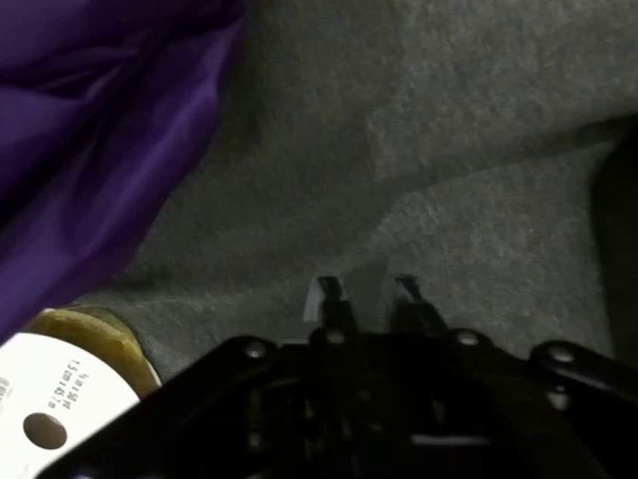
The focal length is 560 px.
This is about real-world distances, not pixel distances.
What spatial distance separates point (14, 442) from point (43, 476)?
0.653 feet

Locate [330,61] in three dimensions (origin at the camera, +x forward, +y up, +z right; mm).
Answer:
(199, 63, 4)

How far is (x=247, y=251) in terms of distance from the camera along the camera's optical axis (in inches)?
8.91

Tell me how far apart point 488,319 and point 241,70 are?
0.139m

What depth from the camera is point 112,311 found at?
239 millimetres

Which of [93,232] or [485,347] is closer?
[485,347]

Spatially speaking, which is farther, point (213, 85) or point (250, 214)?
point (250, 214)

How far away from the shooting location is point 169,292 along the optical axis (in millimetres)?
234

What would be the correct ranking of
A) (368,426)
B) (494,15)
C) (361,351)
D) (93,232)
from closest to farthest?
(368,426)
(361,351)
(93,232)
(494,15)

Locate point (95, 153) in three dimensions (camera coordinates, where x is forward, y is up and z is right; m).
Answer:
(0.153, 0.024, -0.063)

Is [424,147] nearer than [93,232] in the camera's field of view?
No

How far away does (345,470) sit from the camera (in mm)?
79

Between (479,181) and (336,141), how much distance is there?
5.5 centimetres

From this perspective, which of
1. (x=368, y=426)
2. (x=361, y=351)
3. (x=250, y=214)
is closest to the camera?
(x=368, y=426)

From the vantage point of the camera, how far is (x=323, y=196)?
217 mm

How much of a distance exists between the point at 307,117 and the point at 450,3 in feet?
0.198

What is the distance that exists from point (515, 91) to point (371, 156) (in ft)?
0.176

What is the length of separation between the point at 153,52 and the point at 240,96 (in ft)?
0.178

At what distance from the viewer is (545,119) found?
0.674 feet

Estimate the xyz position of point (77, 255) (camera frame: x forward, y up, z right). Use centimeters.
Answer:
(15.0, -0.4, -6.7)

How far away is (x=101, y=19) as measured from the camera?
0.439ft

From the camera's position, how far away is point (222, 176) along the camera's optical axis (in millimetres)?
215

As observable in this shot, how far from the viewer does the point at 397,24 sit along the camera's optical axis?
195 millimetres
